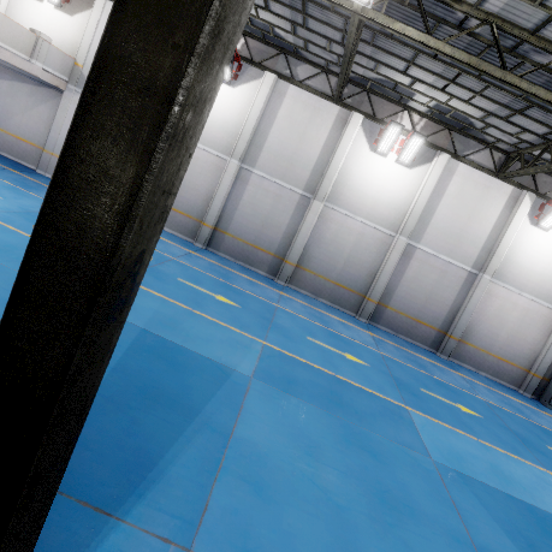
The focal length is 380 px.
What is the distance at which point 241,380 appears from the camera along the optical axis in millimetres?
7592

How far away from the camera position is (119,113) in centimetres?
168

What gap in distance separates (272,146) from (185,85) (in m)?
15.5

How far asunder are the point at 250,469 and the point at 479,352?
15111 mm

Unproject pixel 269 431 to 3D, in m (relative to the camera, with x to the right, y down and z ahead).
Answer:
(-0.08, 2.52, 6.43)

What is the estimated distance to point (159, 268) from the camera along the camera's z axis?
12.0 m

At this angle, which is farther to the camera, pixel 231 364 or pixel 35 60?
pixel 35 60

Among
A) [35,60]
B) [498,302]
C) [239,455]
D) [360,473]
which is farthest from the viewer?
[498,302]

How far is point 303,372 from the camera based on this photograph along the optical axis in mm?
9220

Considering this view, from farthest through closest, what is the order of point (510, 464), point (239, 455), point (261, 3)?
point (261, 3) → point (510, 464) → point (239, 455)

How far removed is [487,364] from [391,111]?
12.0 m

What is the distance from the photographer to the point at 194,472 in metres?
4.95

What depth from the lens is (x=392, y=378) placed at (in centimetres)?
1155

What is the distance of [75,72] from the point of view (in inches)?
655

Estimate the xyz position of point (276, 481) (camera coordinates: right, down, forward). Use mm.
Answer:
(18, 2792, 5387)

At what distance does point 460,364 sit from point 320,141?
1177cm

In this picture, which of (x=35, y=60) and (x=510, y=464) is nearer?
(x=510, y=464)

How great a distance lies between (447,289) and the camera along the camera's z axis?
16764 mm

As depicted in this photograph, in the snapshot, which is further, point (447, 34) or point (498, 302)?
point (498, 302)

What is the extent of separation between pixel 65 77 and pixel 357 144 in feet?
42.1

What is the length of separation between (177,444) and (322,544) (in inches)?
85.6

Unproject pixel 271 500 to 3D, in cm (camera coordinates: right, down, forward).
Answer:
(-4, 284, 503)

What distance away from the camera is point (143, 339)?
7504mm
